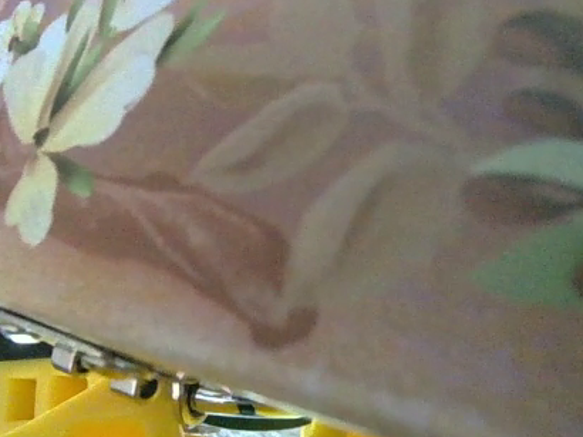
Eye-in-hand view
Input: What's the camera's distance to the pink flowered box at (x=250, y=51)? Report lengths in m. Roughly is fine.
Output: The depth is 0.07 metres.
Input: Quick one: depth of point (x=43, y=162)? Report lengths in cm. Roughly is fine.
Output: Estimated at 8 centimetres.
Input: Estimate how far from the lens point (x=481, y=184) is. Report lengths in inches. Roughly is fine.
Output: It's about 2 inches away.
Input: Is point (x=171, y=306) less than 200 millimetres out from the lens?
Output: Yep.
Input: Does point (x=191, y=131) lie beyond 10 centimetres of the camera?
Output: Nope.
